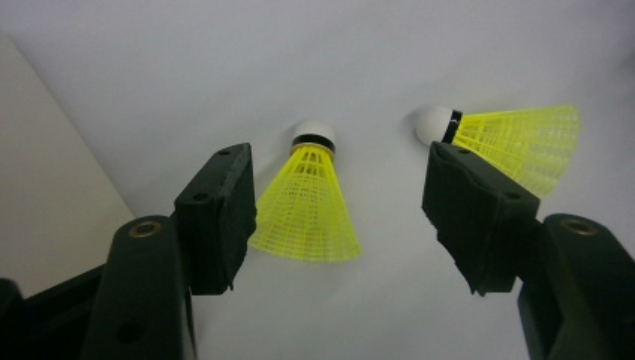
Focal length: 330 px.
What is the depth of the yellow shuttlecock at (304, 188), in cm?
19.8
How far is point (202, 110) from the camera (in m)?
0.21
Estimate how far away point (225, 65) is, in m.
0.21
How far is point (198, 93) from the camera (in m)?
0.21
